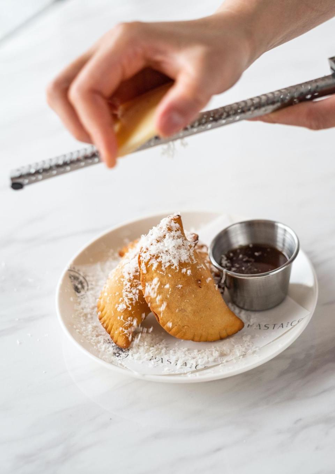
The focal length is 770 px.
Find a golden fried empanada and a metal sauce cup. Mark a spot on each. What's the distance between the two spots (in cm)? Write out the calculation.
Golden fried empanada: pixel (182, 286), depth ≈ 56.5 cm
Metal sauce cup: pixel (261, 282), depth ≈ 57.6 cm
Difference across the image ≈ 5.9 cm
Depth difference = 57.6 − 56.5 = 1.1 cm
Total distance = √(difference across the image² + depth difference²) = √(5.9² + 1.1²) = 6.0 cm
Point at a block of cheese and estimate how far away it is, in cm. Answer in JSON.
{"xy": [138, 120], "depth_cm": 49.7}
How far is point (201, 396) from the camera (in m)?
0.545
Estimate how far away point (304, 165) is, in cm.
77.8
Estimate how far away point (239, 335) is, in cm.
57.1
